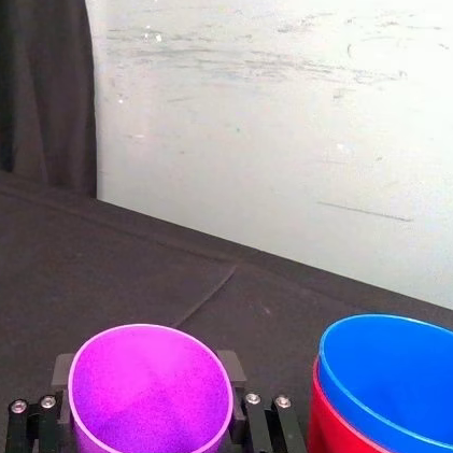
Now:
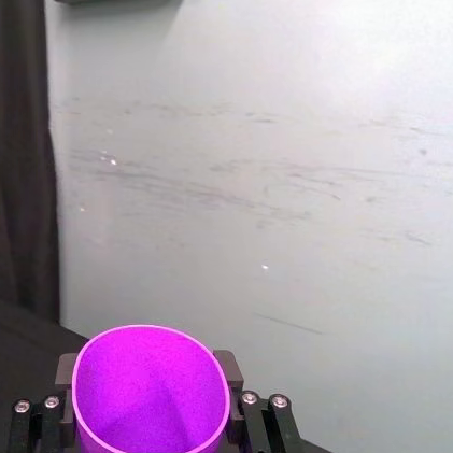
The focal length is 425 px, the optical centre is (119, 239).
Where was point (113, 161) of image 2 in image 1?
[158, 38]
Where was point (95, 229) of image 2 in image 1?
[136, 122]
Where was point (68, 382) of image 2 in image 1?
on the gripper
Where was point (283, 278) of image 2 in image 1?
[362, 157]
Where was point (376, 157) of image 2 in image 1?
out of view
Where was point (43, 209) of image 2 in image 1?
[79, 98]
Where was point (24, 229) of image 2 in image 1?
[58, 123]
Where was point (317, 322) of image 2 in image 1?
[401, 206]
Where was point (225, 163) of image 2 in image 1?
[298, 20]
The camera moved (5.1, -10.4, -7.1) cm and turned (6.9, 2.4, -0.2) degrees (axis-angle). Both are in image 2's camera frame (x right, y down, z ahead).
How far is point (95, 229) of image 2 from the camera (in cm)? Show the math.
Same point in image 1: (136, 122)
Lens distortion: small
Without the rotation = (136, 122) rotated by (-6.9, -2.4, 0.2) degrees = (118, 176)
Disparity in y = 176 - 229 = -53 px
Pixels from centre = 176 - 239 = -63 px
Depth = (focal length * move down - pixels from centre * move ahead) / disparity = (425 * (-10.4) - (-63) * (-7.1)) / (-53) = (-4420 - 447.3) / (-53) = -4867.3 / (-53) = 91.8 cm
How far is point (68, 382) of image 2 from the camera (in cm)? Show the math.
Same point in image 1: it moves with the camera, so can't triangulate
Depth by eye ~ 16.4 cm
